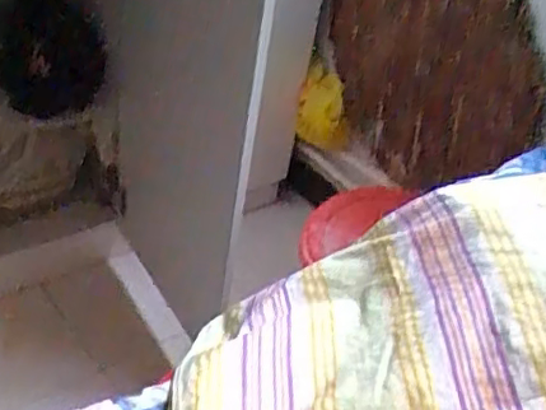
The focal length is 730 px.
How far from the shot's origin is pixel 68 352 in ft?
4.78

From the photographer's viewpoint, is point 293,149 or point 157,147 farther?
point 293,149

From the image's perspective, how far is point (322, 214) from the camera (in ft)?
4.08

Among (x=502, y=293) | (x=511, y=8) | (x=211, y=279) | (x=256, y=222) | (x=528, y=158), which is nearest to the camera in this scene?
(x=502, y=293)

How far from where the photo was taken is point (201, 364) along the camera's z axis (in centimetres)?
61.2

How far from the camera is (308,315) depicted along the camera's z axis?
27.03 inches

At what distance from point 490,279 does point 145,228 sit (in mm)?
951

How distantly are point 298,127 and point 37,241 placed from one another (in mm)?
597

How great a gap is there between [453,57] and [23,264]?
93.0 centimetres

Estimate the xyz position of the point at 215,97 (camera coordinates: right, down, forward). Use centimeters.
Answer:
(-9.0, -16.8, 113.9)

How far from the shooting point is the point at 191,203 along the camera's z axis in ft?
4.58

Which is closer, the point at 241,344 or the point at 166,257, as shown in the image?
the point at 241,344

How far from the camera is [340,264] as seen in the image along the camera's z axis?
0.72m

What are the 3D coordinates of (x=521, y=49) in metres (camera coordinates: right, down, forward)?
(0.424, -0.267, 1.240)

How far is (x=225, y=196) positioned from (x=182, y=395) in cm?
81.3

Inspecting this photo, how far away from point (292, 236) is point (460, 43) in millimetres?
666

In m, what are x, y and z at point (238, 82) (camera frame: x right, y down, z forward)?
(-0.051, -0.182, 1.081)

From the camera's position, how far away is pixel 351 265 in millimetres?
709

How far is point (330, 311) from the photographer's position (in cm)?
68.4

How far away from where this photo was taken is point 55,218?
1444 mm

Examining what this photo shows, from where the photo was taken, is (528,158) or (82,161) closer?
(528,158)

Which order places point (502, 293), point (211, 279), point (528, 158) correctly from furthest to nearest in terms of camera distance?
point (211, 279), point (528, 158), point (502, 293)

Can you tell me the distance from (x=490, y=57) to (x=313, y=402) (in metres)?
0.85
